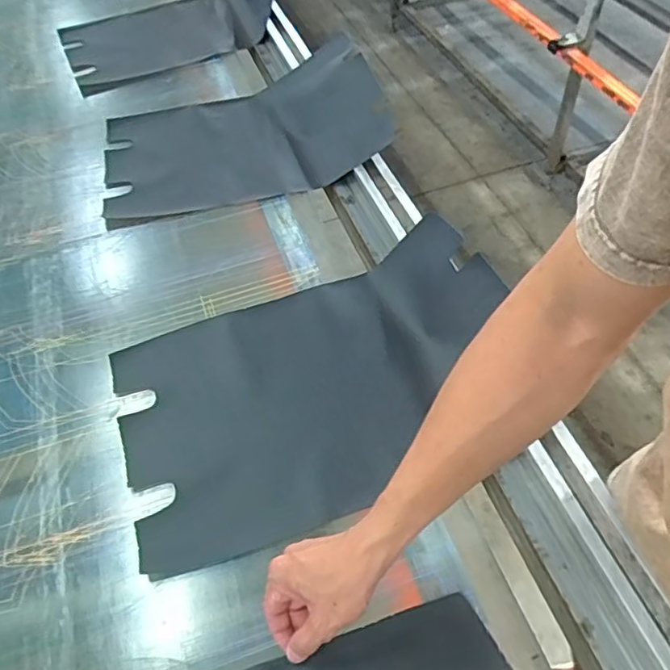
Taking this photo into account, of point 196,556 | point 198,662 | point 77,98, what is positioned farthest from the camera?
point 77,98

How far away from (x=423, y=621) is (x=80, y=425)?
441 millimetres

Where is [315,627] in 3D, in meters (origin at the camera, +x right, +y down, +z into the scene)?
(-0.016, 0.241, 0.486)

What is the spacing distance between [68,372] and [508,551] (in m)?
0.99

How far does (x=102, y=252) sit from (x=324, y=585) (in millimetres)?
629

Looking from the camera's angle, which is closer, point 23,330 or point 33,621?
point 33,621

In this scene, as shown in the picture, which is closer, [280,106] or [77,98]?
[280,106]

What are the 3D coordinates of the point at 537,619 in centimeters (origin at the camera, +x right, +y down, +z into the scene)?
(41.2, 58.0, 120.3)

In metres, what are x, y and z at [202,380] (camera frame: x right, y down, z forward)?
(-0.164, 0.056, 0.731)

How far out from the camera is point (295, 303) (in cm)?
79.6

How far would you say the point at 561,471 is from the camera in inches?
24.07

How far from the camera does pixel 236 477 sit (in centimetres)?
65.5

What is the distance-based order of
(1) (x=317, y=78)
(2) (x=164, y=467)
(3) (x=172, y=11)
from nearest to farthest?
(2) (x=164, y=467)
(1) (x=317, y=78)
(3) (x=172, y=11)

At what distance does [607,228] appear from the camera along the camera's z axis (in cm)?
32.2

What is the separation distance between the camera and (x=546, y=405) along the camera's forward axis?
41.5cm

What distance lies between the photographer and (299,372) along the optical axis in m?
0.74

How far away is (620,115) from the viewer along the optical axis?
226.1 cm

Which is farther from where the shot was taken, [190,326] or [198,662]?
[190,326]

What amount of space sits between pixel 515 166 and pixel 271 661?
2.06 m

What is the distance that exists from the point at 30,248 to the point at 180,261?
250mm

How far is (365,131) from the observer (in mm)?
965

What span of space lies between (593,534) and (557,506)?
0.143ft

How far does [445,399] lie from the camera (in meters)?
0.44
